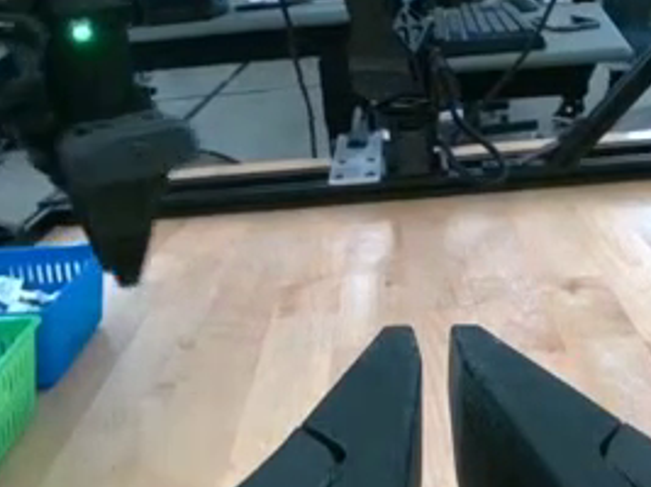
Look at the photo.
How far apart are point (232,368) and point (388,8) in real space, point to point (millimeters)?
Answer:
Roughly 344 millimeters in a straight line.
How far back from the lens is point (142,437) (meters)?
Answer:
Roughly 0.43 meters.
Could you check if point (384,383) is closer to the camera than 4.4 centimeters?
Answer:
No
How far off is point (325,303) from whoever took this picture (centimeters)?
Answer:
Close to 56 centimeters.
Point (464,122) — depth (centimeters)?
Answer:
It's about 77 centimeters away.
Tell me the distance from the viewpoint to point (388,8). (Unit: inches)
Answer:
Somewhere near 26 inches.
